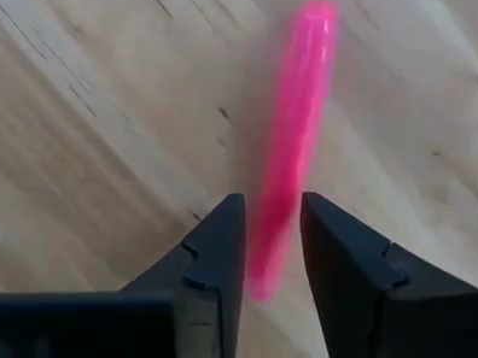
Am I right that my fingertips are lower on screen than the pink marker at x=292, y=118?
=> yep
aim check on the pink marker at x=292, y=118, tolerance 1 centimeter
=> nope
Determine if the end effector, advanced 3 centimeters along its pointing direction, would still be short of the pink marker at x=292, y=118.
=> nope
